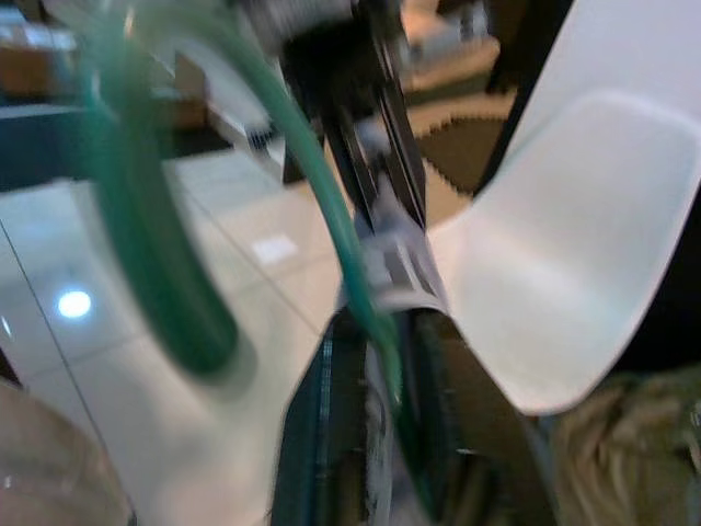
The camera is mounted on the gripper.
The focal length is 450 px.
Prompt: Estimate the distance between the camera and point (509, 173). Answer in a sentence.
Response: The distance from the camera to point (509, 173) comes out to 92.7cm.

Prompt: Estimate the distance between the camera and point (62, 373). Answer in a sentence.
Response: The distance from the camera to point (62, 373) comes out to 99.4cm.

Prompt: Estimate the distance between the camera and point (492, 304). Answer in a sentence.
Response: The distance from the camera to point (492, 304) comes out to 84.7cm.

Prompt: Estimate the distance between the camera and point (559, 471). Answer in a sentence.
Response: The distance from the camera to point (559, 471) comes out to 90.3cm.

